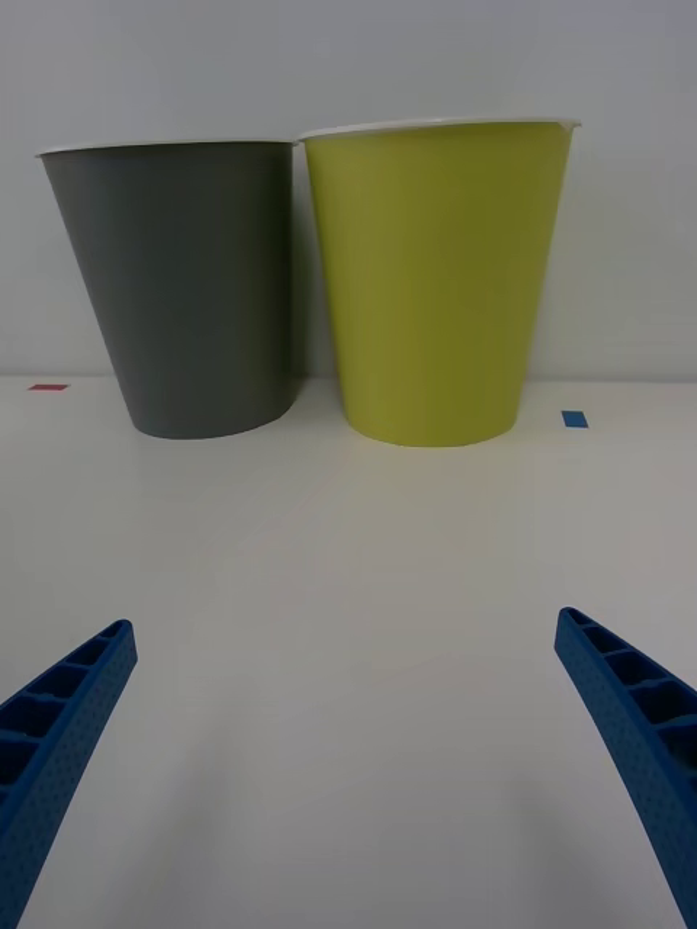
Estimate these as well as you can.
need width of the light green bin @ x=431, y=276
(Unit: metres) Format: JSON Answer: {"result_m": 0.168}
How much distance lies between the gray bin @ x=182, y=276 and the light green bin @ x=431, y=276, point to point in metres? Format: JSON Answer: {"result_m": 0.186}
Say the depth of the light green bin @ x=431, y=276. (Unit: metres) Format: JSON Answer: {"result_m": 0.397}
